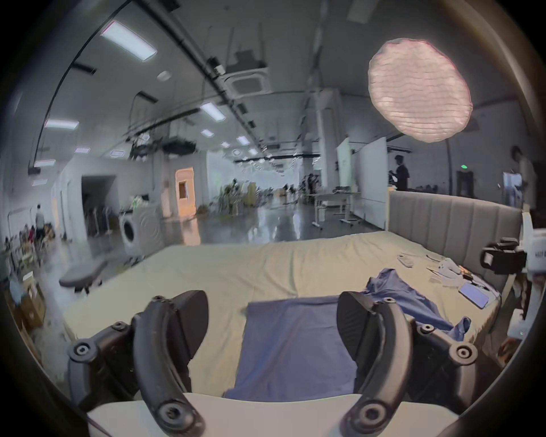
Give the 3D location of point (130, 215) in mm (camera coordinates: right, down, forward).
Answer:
(-2232, -59, 1895)

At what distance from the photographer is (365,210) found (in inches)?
138.14

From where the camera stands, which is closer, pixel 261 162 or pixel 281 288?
pixel 281 288

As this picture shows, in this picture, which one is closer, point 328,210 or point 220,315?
point 220,315

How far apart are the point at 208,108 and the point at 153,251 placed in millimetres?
4036

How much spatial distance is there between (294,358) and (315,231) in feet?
9.897

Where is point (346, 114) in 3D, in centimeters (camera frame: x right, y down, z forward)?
(321.5, -457.8, 567.0)

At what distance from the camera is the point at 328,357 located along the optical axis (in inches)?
11.56

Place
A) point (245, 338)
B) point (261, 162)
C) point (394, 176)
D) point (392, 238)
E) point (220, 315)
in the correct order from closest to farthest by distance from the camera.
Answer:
1. point (245, 338)
2. point (220, 315)
3. point (392, 238)
4. point (394, 176)
5. point (261, 162)

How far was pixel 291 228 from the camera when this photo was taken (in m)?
3.704

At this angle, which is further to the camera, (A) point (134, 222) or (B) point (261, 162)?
(B) point (261, 162)

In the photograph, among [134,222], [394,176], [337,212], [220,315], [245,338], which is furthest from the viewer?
[337,212]

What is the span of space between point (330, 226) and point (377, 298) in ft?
10.199

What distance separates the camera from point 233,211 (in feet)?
20.069

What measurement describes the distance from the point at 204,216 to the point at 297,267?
20.090 ft

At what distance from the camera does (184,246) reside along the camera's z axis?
1257 millimetres

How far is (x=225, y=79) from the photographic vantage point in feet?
7.940

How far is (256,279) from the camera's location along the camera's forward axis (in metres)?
0.722

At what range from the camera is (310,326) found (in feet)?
1.365

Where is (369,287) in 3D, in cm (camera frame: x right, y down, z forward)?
(37.2, 26.4, 51.8)

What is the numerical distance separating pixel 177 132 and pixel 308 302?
8.142m

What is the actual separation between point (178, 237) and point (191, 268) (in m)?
3.270

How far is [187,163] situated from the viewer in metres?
6.519
